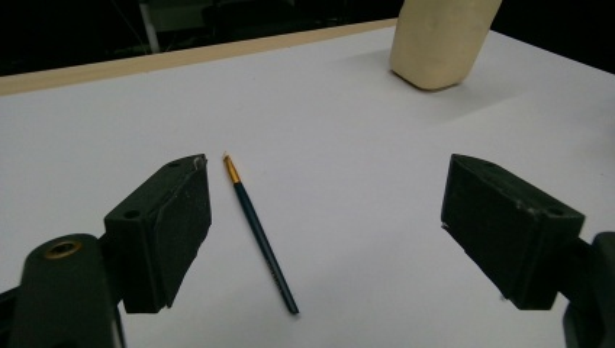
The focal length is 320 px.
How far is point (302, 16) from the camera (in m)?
1.261
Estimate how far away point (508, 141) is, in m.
0.328
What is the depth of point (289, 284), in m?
0.195
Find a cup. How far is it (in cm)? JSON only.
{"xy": [438, 39], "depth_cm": 34.3}
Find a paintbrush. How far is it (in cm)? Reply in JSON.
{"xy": [260, 235], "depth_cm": 21.6}
